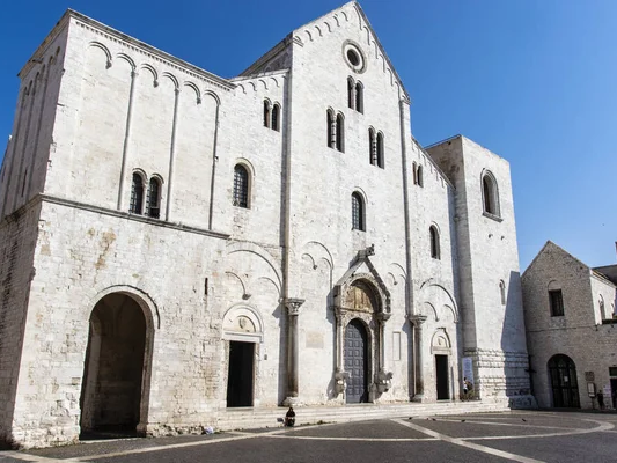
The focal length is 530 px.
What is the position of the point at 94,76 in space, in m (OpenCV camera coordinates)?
(-6.10, -4.41, 15.31)

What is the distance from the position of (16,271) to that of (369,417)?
1263 cm

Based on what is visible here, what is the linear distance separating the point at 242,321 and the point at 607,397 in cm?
1968

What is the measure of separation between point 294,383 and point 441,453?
7.52 m

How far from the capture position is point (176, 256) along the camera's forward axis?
15487 mm

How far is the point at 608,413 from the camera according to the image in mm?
24029

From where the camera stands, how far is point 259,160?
64.6 ft

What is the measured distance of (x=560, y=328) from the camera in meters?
28.3

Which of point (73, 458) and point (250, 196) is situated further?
point (250, 196)

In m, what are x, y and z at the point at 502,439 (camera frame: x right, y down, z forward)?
(5.14, 5.49, 14.02)

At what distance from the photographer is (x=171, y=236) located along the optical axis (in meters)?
15.5

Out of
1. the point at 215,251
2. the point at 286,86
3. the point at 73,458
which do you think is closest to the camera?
the point at 73,458

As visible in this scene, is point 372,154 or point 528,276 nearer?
point 372,154

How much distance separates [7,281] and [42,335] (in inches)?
107

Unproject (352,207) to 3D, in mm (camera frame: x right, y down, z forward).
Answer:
(1872, -1009, 22628)

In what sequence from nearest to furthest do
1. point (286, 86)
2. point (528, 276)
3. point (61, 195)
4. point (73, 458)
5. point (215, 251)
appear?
point (73, 458) → point (61, 195) → point (215, 251) → point (286, 86) → point (528, 276)

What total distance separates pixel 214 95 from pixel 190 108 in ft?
3.78

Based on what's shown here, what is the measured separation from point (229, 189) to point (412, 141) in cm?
1177

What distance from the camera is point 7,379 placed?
42.1 ft

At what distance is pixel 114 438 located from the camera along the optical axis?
13889 millimetres

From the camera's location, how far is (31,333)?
497 inches

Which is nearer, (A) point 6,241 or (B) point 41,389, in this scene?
(B) point 41,389

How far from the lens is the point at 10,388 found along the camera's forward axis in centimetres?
1251
